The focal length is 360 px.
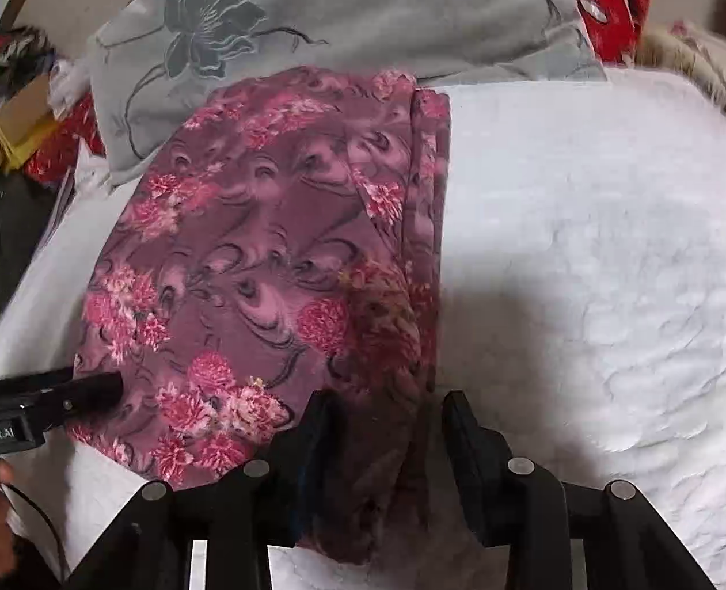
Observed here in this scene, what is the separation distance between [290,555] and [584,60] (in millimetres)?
383

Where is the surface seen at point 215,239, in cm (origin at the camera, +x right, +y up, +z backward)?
(-7.0, 2.6, -15.5)

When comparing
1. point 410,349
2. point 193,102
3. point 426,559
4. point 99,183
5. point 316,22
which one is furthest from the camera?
point 99,183

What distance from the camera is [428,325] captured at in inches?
4.78

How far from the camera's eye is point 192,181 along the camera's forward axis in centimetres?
18.6

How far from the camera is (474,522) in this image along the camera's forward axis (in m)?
0.065

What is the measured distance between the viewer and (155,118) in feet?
1.162

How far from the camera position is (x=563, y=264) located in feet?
0.389

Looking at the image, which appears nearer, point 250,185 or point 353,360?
point 353,360

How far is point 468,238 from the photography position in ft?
0.460

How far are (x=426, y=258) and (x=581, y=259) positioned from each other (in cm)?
6.2

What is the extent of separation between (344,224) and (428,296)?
0.045 meters

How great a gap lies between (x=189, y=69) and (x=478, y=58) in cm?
30.4

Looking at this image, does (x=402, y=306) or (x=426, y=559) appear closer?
(x=426, y=559)

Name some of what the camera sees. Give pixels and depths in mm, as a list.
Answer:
- pillow (334, 7): 243 mm
- folded garment (263, 272): 138 mm
- plain white quilted bed cover (638, 289): 101 mm

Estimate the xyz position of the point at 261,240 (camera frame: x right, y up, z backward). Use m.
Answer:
(-0.044, 0.024, -0.147)

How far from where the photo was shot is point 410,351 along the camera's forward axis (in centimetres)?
11.2

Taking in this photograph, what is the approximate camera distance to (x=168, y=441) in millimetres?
120
